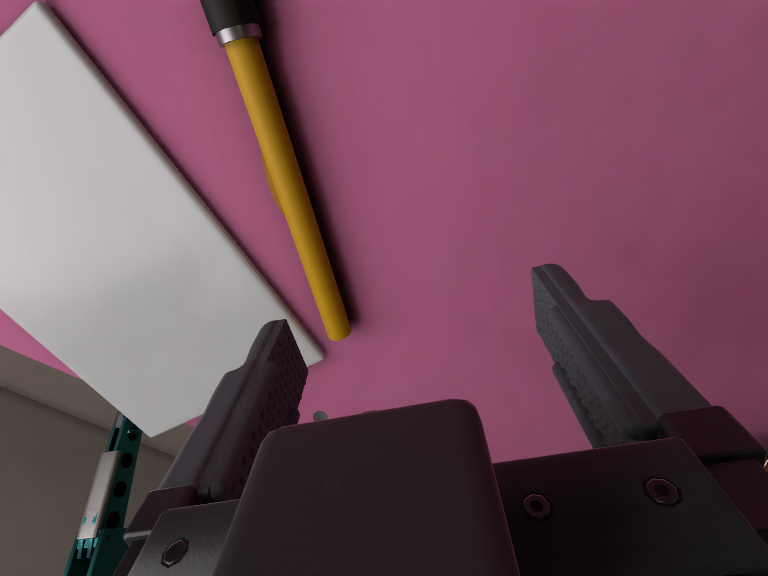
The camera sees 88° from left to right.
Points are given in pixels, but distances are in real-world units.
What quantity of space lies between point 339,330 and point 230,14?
0.21m

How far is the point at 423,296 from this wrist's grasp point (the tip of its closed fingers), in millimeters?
163

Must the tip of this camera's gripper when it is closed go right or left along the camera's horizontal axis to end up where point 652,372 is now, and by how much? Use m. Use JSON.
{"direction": "right", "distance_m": 0.049}

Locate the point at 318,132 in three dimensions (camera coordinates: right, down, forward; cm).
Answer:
(-4.4, -10.3, 26.4)

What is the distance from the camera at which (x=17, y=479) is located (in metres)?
1.27

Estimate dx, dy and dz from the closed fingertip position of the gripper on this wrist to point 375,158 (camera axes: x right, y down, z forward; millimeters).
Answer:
(-16, -102, 112)

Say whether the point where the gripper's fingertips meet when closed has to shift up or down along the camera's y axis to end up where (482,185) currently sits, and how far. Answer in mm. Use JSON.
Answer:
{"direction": "up", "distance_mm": 85}

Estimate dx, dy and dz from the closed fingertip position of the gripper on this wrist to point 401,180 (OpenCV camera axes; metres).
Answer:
(0.002, -0.089, 0.118)

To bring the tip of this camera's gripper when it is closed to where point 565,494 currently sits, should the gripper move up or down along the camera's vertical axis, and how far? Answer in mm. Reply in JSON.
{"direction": "down", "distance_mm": 18}

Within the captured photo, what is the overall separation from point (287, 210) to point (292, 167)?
0.095ft

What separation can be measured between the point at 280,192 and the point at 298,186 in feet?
0.04

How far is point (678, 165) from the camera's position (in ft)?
0.85

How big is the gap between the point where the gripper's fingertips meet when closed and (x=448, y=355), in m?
0.20

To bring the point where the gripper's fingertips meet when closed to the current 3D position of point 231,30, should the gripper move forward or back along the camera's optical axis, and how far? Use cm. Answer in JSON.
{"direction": "forward", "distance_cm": 6.2}

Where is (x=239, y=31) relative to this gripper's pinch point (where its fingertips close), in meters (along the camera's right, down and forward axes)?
(-0.090, -0.156, 0.062)

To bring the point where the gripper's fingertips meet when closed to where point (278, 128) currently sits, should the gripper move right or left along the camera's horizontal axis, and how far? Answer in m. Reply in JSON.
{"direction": "left", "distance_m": 0.076}

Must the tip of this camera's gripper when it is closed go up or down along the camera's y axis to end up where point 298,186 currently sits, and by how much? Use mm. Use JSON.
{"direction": "up", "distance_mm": 82}

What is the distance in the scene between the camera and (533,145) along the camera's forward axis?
0.853 ft

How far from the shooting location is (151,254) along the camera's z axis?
305 mm

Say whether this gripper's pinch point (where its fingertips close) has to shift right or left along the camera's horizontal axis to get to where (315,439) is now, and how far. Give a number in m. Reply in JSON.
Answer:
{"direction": "left", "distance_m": 0.020}
